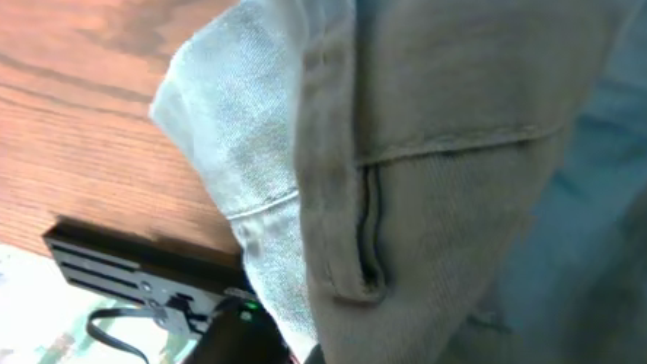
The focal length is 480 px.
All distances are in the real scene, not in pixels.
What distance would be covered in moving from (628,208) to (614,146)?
3.0 centimetres

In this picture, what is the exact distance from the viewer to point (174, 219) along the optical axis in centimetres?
34.8

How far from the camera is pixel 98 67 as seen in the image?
0.29 metres

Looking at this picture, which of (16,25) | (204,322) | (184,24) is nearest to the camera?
(184,24)

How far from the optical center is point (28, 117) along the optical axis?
344mm

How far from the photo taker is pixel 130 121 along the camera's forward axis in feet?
1.00

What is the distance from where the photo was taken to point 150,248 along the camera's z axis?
0.38m

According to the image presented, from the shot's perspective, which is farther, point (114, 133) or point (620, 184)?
point (114, 133)

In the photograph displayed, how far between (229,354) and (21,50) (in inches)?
9.35

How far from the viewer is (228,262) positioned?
13.90 inches

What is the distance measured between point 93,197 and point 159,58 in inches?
6.20

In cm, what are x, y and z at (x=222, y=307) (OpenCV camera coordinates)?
(-7.2, 9.0, 33.7)

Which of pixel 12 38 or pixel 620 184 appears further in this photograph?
pixel 12 38

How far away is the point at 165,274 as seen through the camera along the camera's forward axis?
35.9 cm

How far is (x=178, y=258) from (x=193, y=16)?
19.5 centimetres

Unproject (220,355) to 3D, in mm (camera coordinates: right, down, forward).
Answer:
(-69, 117, 315)

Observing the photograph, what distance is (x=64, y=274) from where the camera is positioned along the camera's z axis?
0.43 m
